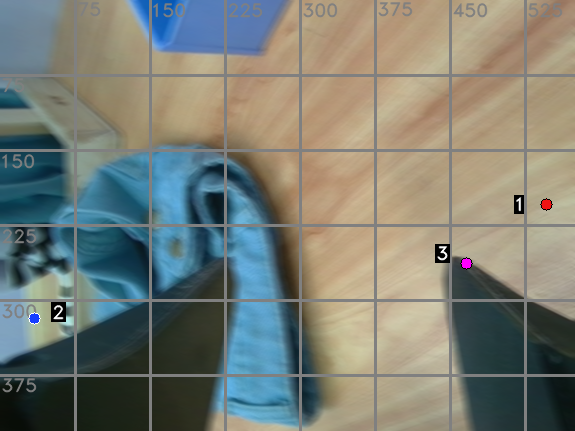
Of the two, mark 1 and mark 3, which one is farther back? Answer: Mark 1.
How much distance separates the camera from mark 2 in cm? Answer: 83.8 centimetres.
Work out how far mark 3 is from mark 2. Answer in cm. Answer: 86.6 centimetres.
